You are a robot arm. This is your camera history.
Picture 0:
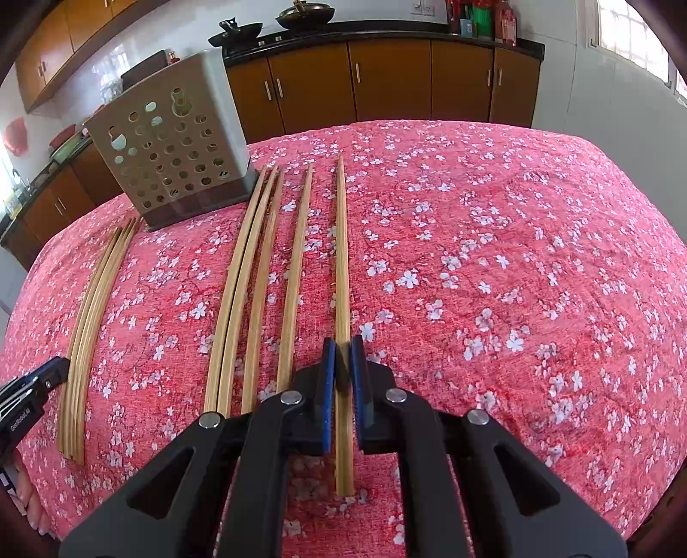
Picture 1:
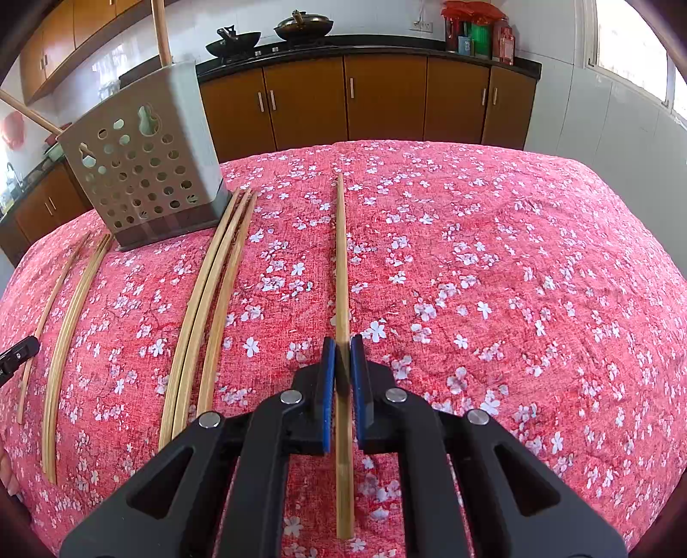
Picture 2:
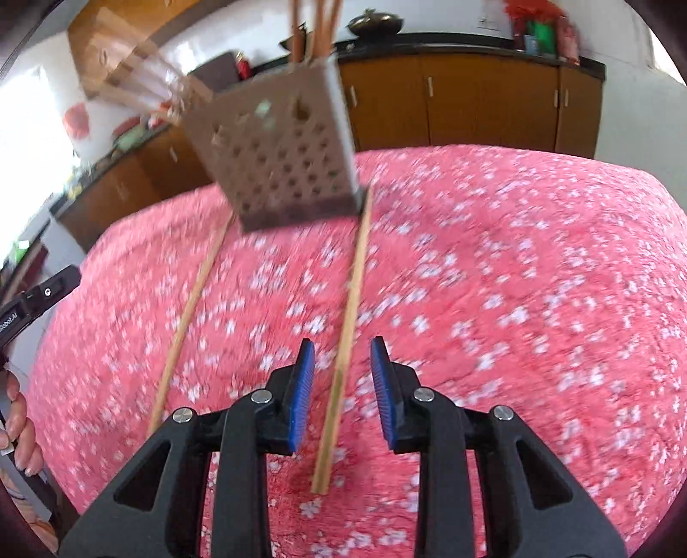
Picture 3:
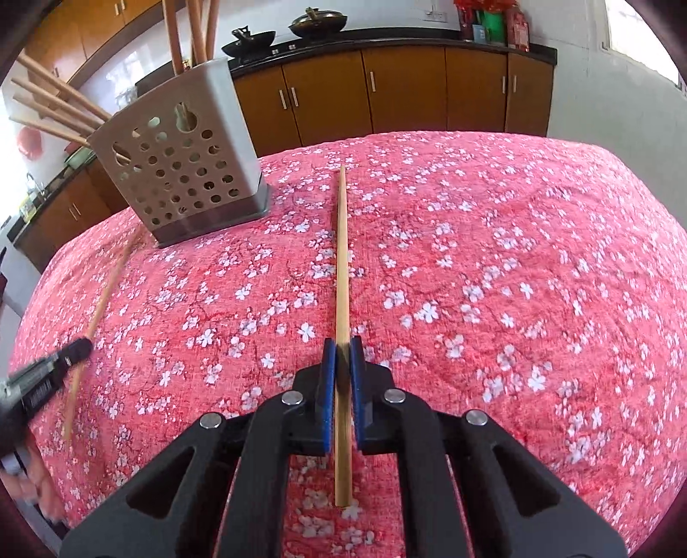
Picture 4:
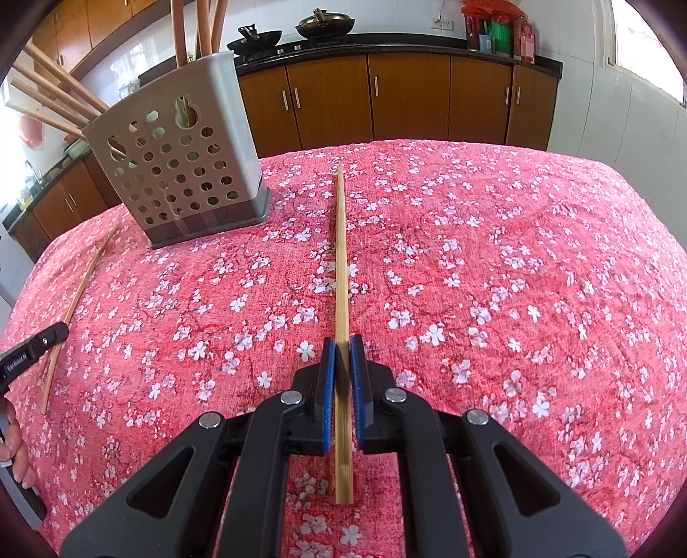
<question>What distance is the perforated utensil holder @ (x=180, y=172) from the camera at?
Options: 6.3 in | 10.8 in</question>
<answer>6.3 in</answer>
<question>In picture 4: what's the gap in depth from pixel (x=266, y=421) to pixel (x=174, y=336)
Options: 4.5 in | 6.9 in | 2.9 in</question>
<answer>2.9 in</answer>
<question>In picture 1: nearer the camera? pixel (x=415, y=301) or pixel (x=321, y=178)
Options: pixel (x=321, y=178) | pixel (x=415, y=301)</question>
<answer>pixel (x=415, y=301)</answer>
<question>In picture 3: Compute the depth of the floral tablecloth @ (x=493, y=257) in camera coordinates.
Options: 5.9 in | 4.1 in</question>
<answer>5.9 in</answer>
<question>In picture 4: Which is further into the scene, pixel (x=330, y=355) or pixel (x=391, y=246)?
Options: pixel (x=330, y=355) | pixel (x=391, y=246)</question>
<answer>pixel (x=391, y=246)</answer>
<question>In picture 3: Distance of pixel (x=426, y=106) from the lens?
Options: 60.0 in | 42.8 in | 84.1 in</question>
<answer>42.8 in</answer>
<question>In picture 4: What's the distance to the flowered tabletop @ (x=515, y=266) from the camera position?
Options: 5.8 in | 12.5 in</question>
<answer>5.8 in</answer>
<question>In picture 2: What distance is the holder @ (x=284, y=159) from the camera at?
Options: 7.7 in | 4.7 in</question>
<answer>7.7 in</answer>
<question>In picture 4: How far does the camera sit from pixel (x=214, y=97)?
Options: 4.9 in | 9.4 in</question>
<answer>4.9 in</answer>
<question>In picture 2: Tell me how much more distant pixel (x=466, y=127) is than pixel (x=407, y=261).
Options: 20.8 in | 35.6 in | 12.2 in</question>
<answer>35.6 in</answer>
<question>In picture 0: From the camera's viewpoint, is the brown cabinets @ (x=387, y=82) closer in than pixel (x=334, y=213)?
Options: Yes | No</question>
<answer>No</answer>
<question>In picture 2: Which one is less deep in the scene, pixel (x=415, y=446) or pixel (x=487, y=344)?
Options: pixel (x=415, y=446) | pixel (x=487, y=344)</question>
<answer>pixel (x=415, y=446)</answer>
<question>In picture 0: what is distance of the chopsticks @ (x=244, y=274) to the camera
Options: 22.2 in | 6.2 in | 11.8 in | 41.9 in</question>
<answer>6.2 in</answer>
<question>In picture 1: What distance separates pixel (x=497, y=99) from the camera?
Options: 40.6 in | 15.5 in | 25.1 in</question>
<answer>40.6 in</answer>
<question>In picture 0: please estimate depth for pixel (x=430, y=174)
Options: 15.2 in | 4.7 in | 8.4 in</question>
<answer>8.4 in</answer>
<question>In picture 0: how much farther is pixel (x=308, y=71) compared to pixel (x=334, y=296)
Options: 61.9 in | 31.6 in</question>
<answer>31.6 in</answer>
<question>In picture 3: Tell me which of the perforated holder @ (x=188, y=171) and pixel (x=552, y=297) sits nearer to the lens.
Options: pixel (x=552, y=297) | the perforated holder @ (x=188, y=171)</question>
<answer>pixel (x=552, y=297)</answer>
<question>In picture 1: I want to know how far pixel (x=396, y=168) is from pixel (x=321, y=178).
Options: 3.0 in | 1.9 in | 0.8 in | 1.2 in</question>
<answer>3.0 in</answer>
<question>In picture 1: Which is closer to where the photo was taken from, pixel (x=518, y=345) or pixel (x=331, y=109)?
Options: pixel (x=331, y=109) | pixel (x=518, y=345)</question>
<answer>pixel (x=518, y=345)</answer>
